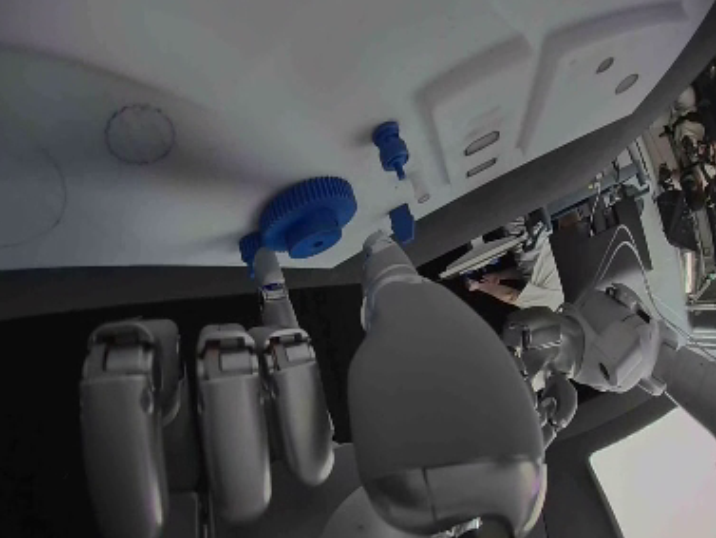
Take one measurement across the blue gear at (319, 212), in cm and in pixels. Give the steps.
True span ≈ 5.4 cm
Opposite edges: (263, 241), (353, 196)
Apparent span = √((353 - 263)² + (241 - 196)²) = 101 px
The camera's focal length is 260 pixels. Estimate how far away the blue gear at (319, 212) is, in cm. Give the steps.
Distance = focal length × true span / apparent span = 260 × 5.4 / 101 = 13.9 cm
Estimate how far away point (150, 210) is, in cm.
9.3
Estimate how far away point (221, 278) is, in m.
0.23
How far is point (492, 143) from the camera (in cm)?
13.2
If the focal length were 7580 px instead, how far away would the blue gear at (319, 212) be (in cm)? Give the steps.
Distance = focal length × true span / apparent span = 7580 × 5.4 / 101 = 405.3 cm
